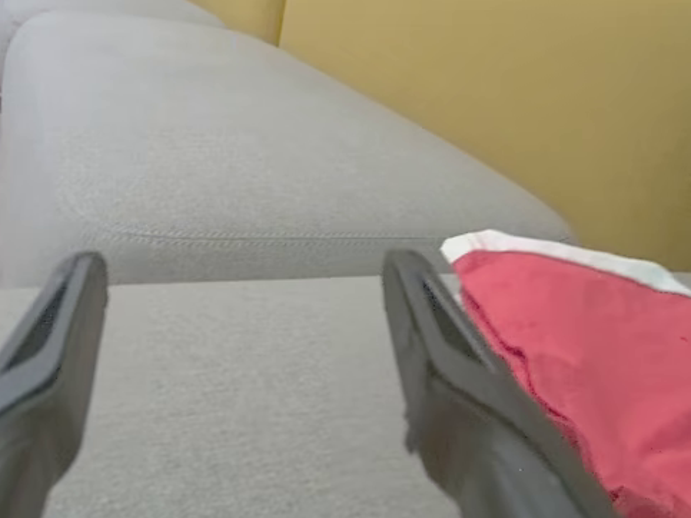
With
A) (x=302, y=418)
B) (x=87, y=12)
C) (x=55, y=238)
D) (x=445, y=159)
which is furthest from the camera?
(x=87, y=12)

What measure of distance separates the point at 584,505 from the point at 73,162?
623 mm

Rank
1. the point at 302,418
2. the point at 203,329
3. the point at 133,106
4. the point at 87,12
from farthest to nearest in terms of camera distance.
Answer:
the point at 87,12
the point at 133,106
the point at 203,329
the point at 302,418

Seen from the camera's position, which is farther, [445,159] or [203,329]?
[445,159]

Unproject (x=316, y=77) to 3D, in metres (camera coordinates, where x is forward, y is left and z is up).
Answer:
(1.187, 0.050, 0.309)

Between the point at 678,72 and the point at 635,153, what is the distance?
9.1 cm

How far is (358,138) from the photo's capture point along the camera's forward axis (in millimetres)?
803

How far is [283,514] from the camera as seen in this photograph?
0.243 meters

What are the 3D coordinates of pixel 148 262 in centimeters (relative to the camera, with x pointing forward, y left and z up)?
(54.0, 15.6, -0.3)

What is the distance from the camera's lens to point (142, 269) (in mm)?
537

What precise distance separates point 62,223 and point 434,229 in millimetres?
337

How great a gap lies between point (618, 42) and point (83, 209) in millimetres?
607

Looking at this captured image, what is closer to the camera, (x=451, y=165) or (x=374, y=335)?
(x=374, y=335)

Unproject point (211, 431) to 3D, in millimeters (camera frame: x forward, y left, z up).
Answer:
(272, 53, -67)

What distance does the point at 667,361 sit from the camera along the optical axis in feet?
1.005

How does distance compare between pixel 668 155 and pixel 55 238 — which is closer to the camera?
pixel 55 238

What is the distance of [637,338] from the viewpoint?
0.313 m

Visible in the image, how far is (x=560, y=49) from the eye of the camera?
2.874 feet

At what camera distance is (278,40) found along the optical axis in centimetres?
166.1

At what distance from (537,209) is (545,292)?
501 millimetres

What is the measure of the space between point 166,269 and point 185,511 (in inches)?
13.12

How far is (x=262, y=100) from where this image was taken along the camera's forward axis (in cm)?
86.9

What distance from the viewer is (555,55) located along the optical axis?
0.879 m
